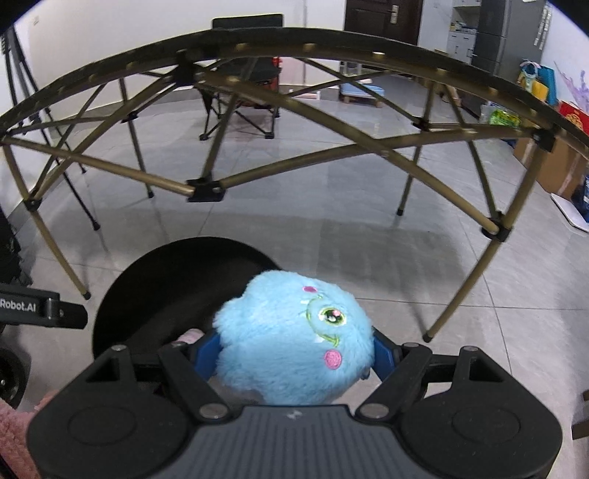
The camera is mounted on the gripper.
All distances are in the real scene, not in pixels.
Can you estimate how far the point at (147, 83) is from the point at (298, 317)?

approximately 227.0cm

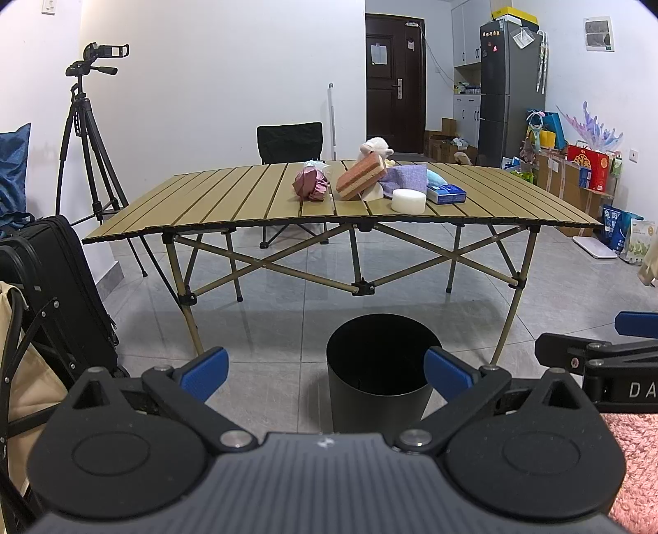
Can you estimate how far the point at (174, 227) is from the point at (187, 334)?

approximately 60.1cm

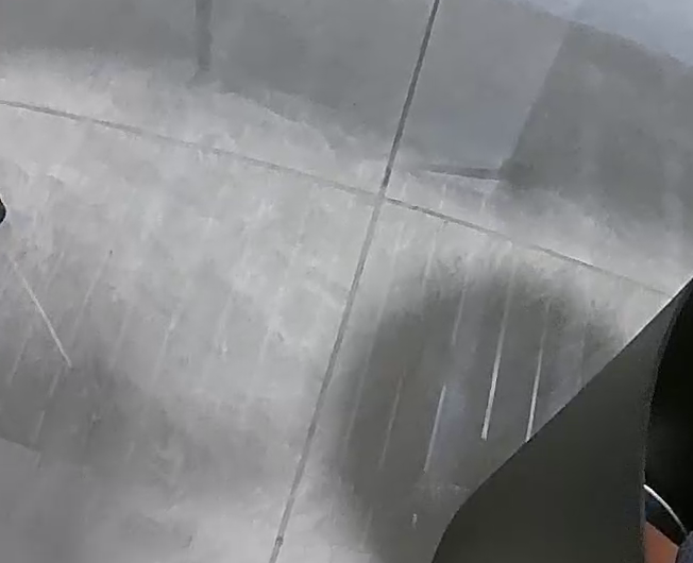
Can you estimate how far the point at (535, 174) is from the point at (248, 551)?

approximately 34.0cm

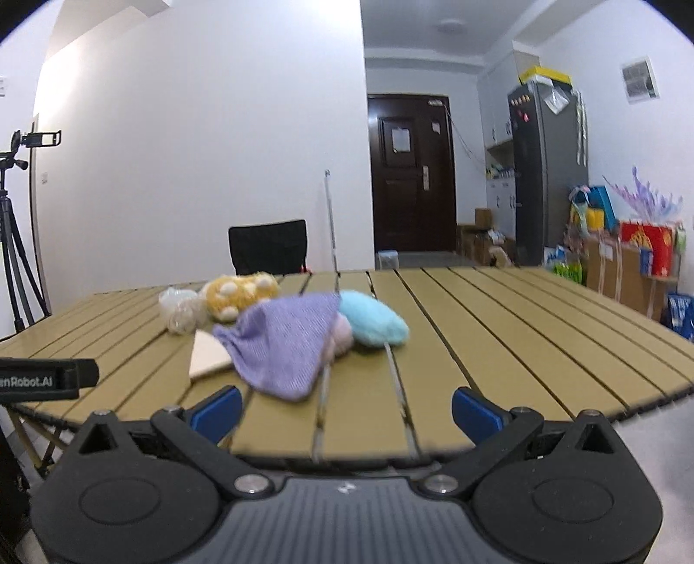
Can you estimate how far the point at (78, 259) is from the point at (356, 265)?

approximately 216.3cm

